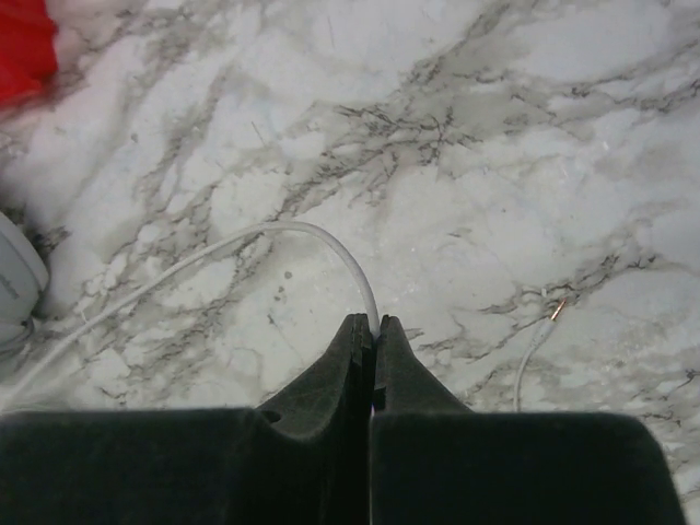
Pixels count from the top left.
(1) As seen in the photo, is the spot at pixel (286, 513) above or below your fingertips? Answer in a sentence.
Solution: In the photo, the spot at pixel (286, 513) is below the fingertips.
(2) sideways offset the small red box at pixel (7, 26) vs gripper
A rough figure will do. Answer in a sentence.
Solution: Relative to the jaws, the side-to-side position of the small red box at pixel (7, 26) is 27 cm to the left.
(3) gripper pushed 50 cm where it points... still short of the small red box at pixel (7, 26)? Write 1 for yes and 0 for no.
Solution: 0
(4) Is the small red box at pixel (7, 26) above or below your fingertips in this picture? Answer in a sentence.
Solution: The small red box at pixel (7, 26) appears above the fingertips in the picture.
